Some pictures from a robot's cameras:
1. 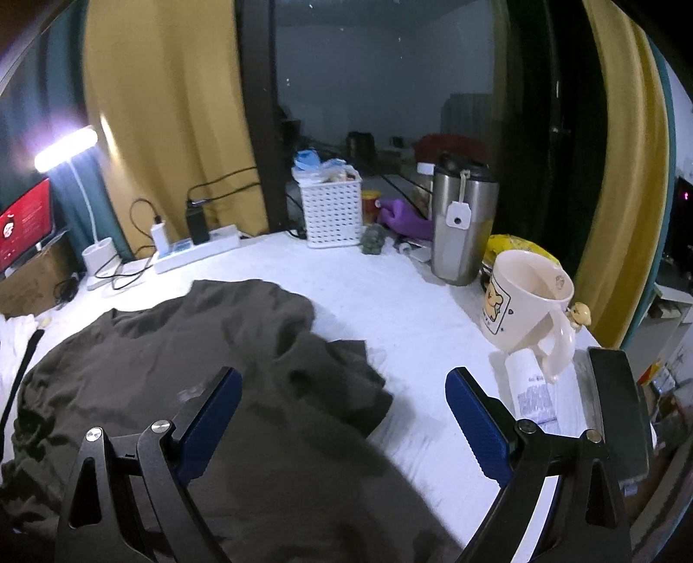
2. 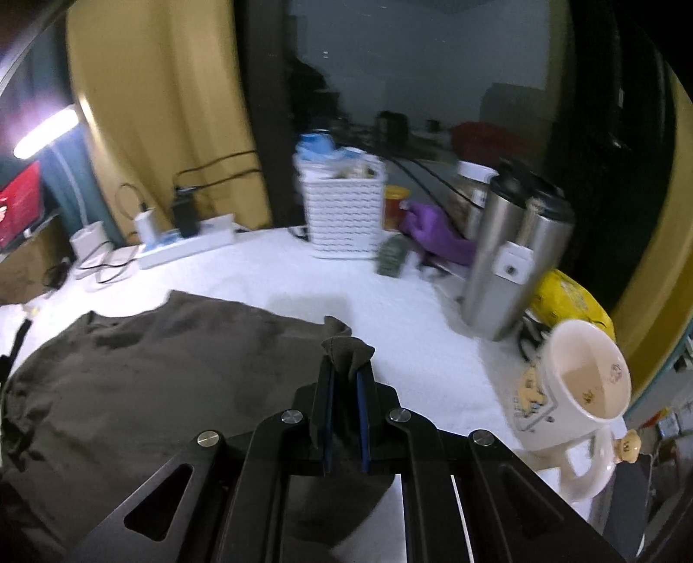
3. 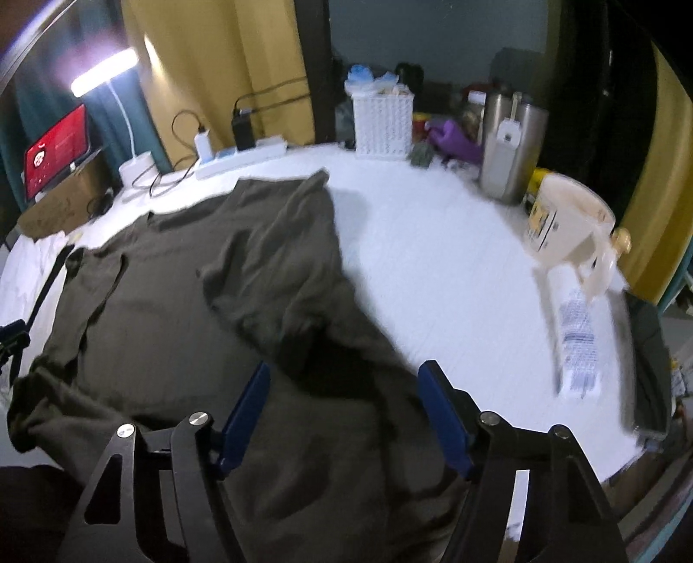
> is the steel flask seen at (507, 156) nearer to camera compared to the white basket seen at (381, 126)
Yes.
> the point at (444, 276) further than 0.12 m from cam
Yes.
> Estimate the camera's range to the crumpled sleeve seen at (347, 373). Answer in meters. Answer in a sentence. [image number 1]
The distance between the lens and the crumpled sleeve seen at (347, 373) is 0.196 m.
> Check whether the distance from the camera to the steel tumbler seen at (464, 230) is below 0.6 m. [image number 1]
Yes.
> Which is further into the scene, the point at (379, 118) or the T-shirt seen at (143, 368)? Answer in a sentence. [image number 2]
For the point at (379, 118) versus the T-shirt seen at (143, 368), the deeper object is the point at (379, 118).
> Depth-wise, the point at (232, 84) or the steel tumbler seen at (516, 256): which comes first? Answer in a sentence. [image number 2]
Weighing the point at (232, 84) against the steel tumbler seen at (516, 256) for camera distance, the nearer is the steel tumbler seen at (516, 256).
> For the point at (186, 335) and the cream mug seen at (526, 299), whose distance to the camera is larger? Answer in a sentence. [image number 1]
Checking the point at (186, 335) against the cream mug seen at (526, 299), the farther from the camera turns out to be the point at (186, 335).
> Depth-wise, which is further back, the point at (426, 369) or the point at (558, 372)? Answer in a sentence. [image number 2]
Looking at the point at (426, 369) and the point at (558, 372), the one further back is the point at (426, 369).
